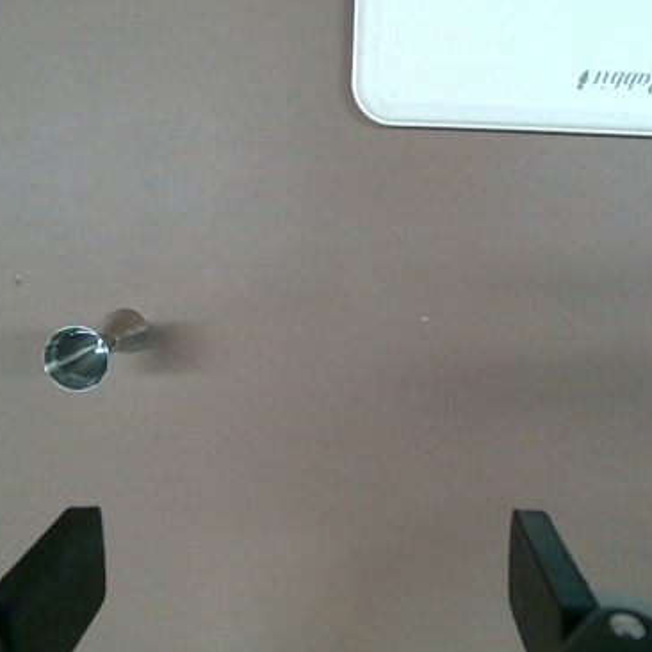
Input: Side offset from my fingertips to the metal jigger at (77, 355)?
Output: left by 18 centimeters
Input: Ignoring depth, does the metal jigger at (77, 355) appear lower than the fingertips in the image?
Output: no
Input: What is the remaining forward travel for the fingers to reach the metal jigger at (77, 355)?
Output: about 33 centimeters
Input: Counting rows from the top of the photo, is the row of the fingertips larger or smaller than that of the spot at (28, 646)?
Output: smaller
